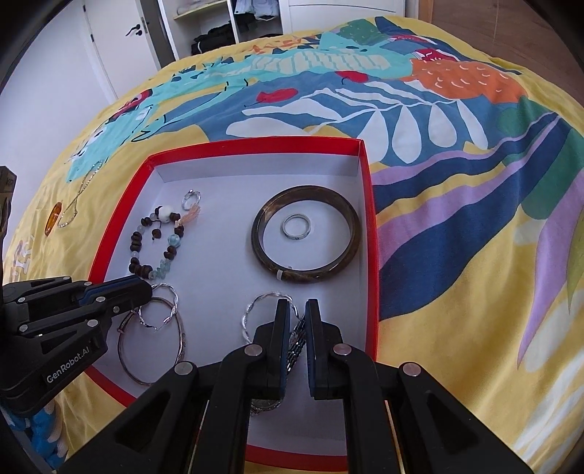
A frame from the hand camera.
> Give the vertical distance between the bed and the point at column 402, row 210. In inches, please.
about 0.0 inches
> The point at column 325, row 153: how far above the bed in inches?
about 0.7 inches
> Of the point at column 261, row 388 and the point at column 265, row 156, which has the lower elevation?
the point at column 265, row 156
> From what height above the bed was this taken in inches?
about 5.1 inches
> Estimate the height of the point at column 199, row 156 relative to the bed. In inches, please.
about 0.9 inches
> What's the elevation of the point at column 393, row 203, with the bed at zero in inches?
about 0.0 inches
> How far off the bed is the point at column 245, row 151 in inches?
about 0.9 inches
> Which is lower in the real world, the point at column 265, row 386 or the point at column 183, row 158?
the point at column 183, row 158
